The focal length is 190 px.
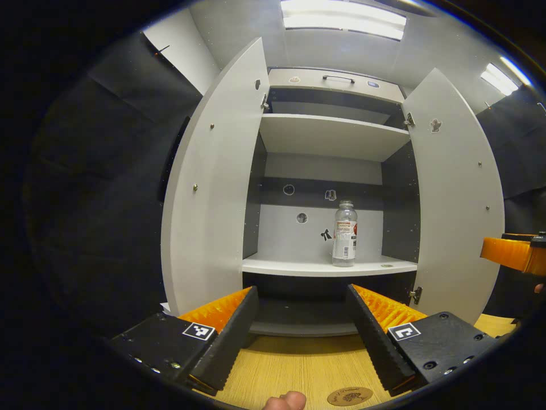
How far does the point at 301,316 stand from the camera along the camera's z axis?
1.525 feet

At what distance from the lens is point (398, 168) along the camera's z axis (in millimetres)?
503

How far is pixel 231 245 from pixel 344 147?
20.02 inches

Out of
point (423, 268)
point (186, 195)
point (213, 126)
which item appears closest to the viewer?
point (186, 195)

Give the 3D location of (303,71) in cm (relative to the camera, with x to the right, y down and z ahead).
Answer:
(7.4, -54.0, 48.3)

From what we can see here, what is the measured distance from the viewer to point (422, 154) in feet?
1.167

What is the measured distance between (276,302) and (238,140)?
1.941 ft

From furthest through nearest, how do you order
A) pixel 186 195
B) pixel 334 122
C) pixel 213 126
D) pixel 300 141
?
pixel 300 141 > pixel 334 122 > pixel 213 126 > pixel 186 195

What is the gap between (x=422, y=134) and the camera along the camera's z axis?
340mm

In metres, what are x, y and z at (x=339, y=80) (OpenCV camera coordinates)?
(0.197, -0.489, 0.458)

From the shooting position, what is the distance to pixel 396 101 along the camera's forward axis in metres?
0.420

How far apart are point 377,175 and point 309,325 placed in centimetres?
65.4

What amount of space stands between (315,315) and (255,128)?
0.623 m

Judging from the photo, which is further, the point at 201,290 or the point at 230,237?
the point at 230,237

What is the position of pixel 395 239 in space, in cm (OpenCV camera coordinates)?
(40.3, 13.2, 50.6)

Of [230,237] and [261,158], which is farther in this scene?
[261,158]

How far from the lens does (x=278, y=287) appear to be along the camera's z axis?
63.9 cm

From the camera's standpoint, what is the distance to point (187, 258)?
0.575 feet

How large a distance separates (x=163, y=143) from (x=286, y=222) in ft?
2.526

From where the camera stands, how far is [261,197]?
666mm

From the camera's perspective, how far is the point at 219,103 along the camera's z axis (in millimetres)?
208

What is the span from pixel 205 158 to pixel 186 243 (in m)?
0.111

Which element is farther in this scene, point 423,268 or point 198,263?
point 423,268
